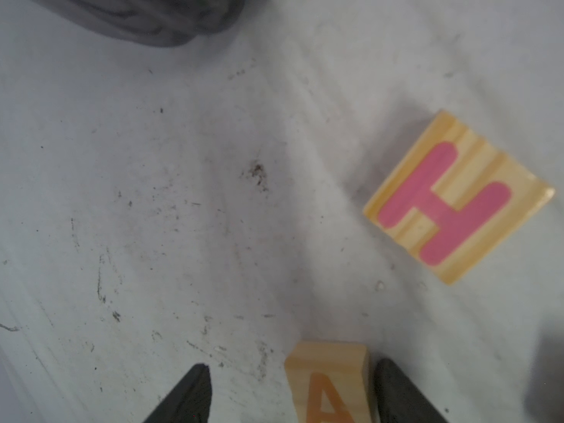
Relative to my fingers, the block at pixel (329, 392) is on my right.
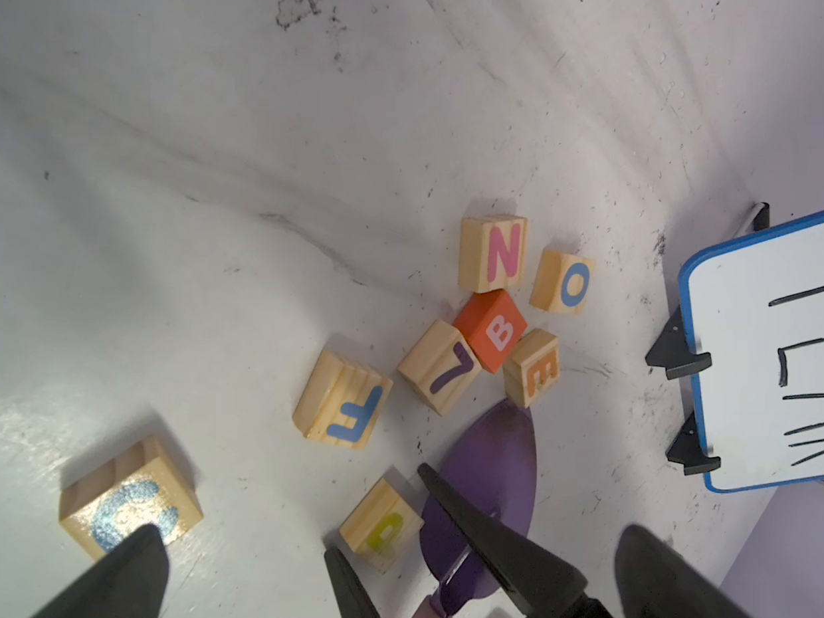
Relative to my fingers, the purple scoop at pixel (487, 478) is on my right.
